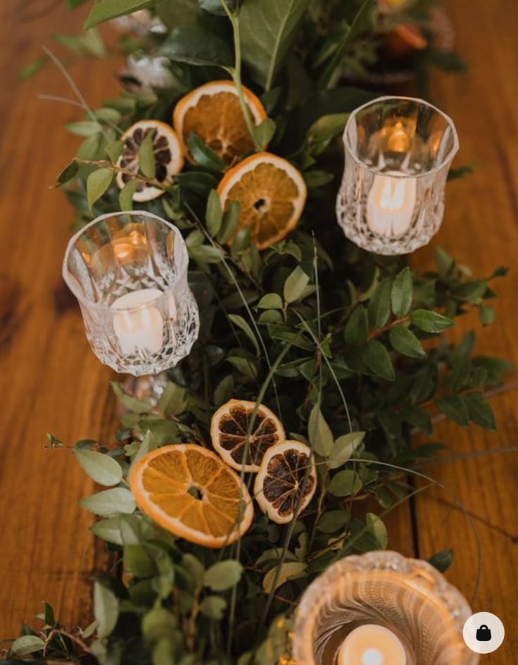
The span of the faceted glass tumbler at pixel (x=133, y=291) from edge to edge is 2.6 in.
The estimated width of the tea light candle at pixel (x=138, y=322) is 1.4 in.
Looking at the dried citrus slice at pixel (x=191, y=494) and the dark dried orange slice at pixel (x=160, y=153), the camera sits closer to the dried citrus slice.
Judging from the image, the faceted glass tumbler at pixel (x=133, y=291) is about 3.9 in long.
The physical width of the lit candle at pixel (x=391, y=204) comes out to 1.6 in.
